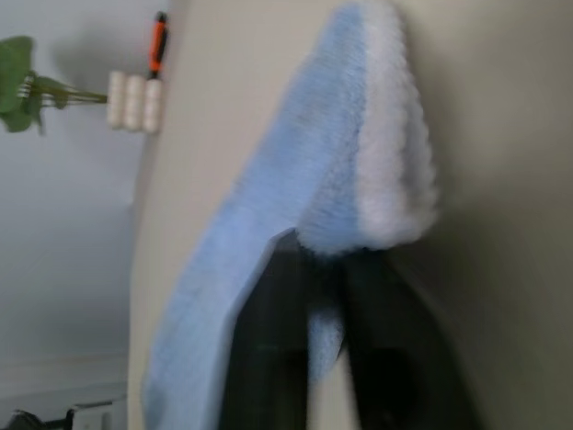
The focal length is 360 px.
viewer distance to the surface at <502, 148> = 0.074 metres
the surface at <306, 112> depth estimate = 0.126 metres
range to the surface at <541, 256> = 0.068 metres
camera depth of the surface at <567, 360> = 0.064 metres
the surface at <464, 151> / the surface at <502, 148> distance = 0.007 metres
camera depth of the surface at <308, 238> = 0.073 metres
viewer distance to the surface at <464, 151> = 0.077 metres
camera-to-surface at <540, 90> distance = 0.069 metres
